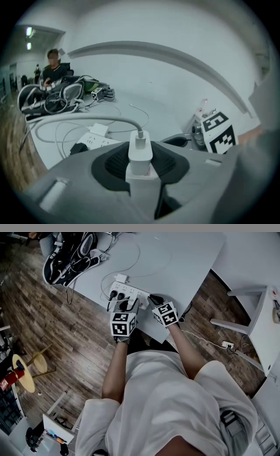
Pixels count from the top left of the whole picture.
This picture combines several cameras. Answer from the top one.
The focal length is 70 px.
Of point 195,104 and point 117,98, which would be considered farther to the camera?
point 195,104

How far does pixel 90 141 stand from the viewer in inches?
5.62

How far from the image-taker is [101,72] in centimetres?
104.3

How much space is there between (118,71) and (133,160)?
1200 millimetres

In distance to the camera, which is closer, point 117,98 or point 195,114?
point 117,98

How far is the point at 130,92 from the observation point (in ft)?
3.46

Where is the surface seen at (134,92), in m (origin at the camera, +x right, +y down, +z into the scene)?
(-0.078, -0.309, 1.040)

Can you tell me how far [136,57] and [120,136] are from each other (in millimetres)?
1103

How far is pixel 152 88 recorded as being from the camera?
961mm

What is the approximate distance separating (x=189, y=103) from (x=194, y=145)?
1.04m

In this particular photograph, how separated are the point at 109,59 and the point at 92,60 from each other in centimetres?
47.2

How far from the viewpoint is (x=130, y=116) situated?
0.39 meters

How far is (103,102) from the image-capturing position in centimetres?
46.8

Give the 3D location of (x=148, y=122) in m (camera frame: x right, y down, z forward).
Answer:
(0.048, 0.065, 0.379)

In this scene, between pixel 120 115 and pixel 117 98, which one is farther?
pixel 117 98

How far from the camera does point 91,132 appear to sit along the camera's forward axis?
6.80 inches

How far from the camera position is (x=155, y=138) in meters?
0.27
